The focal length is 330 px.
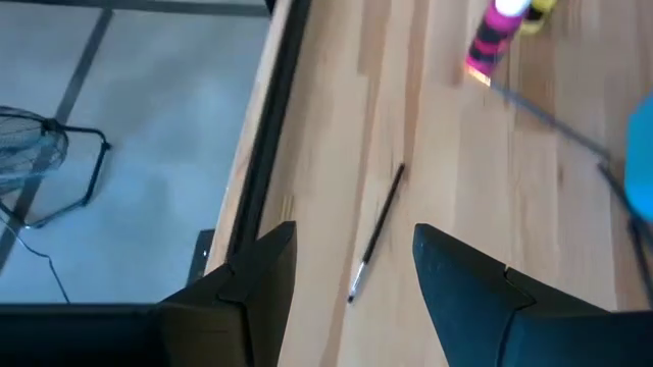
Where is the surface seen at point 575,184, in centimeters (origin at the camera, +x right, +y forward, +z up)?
(23.0, 30.4, 0.2)

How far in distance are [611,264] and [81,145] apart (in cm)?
175.7

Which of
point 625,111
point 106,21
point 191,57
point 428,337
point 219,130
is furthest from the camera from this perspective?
point 106,21

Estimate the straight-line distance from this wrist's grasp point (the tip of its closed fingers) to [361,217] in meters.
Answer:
0.211

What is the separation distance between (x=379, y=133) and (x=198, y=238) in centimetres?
106.7

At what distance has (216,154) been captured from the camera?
1326mm

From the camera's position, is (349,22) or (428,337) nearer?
(428,337)

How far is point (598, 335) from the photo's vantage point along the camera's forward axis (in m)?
0.043

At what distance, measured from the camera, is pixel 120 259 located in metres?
1.242

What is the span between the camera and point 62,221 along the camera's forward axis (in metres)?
1.319

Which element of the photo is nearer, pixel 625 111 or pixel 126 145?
pixel 625 111

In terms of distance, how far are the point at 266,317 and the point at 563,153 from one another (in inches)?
13.66

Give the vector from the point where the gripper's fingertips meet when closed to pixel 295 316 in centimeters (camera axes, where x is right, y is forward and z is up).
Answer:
(-4.0, 18.9, -9.9)

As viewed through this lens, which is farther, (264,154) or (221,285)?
(264,154)

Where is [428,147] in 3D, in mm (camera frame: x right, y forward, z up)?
(100, 332, 39)

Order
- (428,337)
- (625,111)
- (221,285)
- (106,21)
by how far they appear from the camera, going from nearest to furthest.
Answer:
1. (221,285)
2. (428,337)
3. (625,111)
4. (106,21)

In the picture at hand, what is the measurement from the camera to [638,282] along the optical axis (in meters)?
0.274

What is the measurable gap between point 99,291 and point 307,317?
1268 mm

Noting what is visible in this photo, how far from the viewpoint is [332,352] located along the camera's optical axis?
0.940ft

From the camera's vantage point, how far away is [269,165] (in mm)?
338

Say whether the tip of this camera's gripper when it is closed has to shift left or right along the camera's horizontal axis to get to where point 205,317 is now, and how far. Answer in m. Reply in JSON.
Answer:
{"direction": "left", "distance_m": 0.026}

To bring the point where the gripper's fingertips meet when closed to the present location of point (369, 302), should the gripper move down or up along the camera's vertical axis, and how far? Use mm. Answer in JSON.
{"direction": "down", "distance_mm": 85}

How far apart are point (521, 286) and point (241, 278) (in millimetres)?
56

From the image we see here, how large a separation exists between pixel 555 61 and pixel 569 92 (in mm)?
38

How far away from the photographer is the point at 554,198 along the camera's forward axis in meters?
0.303

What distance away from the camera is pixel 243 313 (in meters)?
0.057

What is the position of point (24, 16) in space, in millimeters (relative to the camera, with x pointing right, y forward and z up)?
(-1580, 1708, 882)
